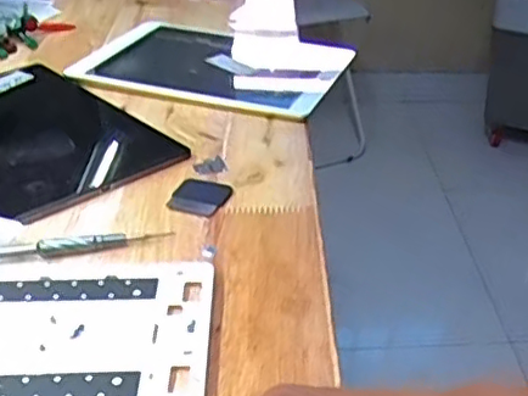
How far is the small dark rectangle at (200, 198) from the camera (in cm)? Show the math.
Edges: (173, 191), (226, 203)
Actual span ≈ 4.0 cm
Apparent span = √((226 − 173)² + (203 − 191)²) = 54 px
Focal length ≈ 710 px
Depth = focal length × actual span / apparent span = 710 × 4.0 / 54 = 52.6 cm
